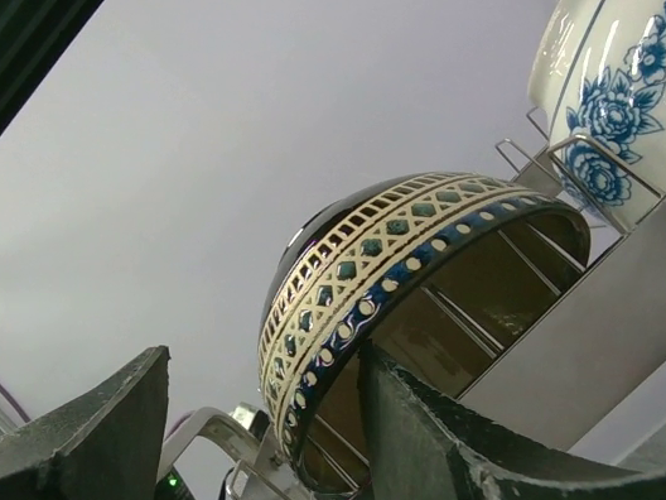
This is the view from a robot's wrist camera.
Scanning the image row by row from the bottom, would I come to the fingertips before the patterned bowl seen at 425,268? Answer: yes
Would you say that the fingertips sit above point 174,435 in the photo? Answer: yes
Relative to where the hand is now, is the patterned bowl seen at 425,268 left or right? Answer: right
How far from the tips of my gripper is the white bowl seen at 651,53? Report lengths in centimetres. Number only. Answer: 13.2
